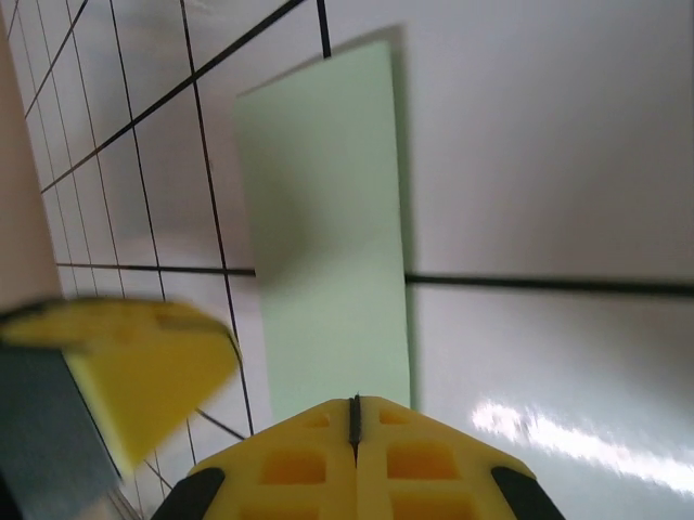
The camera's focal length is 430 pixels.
The depth of the spot at pixel <407, 92> is 12 cm.
The distance between the lens and the spot at pixel <383, 439> is 7 cm.
In camera coordinates, the spot at pixel <156, 413> has a depth of 11 cm.
Relative to the camera, the spot at pixel <24, 415> sits at a depth of 11 cm.
The spot at pixel <585, 264> sits 10 cm from the camera.
The spot at pixel <612, 317> lies at roughly 10 cm from the camera.
The depth of the spot at pixel <488, 72> is 11 cm.
From the spot at pixel <24, 415> to the spot at pixel <488, 72> it is 14 cm.
